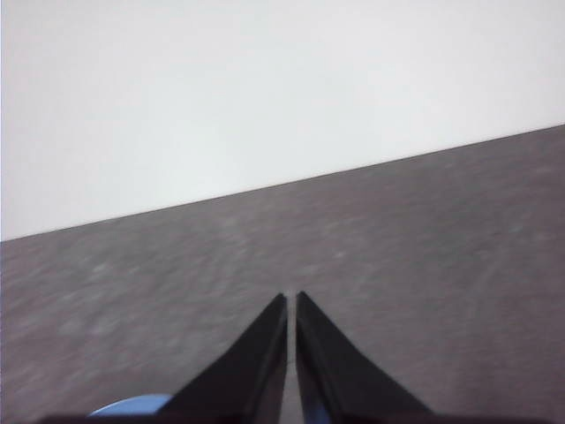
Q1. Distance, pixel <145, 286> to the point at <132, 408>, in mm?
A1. 244 millimeters

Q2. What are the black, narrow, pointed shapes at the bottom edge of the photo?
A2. The gripper's fingers

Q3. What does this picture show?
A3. A tilted view of a dark, mottled surface against a plain white background, with black gripper fingers and part of a light blue rounded object at the bottom edge.

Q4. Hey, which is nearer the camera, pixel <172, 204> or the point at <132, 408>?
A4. The point at <132, 408>

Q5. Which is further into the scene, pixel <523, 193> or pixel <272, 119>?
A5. Pixel <272, 119>

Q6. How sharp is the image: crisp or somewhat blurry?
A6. Somewhat blurry

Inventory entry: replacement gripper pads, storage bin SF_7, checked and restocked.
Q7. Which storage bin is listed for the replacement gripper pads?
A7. SF_7

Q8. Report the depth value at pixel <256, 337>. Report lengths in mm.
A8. 92 millimeters

